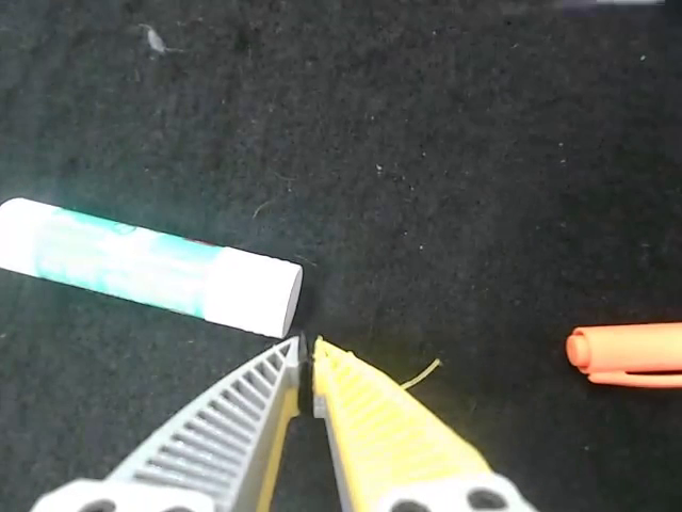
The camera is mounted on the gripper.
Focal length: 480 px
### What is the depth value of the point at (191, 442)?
9.3cm

